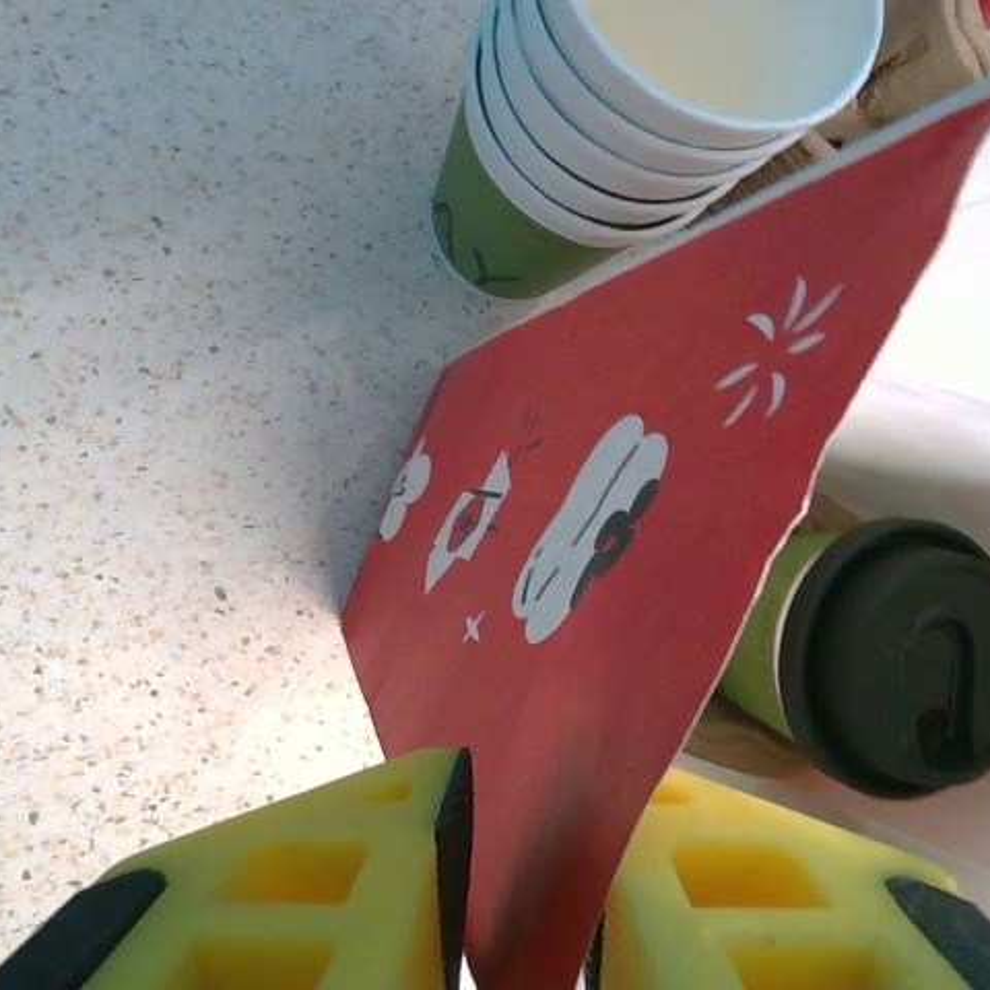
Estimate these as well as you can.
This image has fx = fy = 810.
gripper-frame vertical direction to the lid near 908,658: Down
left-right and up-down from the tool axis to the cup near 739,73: 4.8 cm to the right; 7.6 cm up
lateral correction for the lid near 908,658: Right
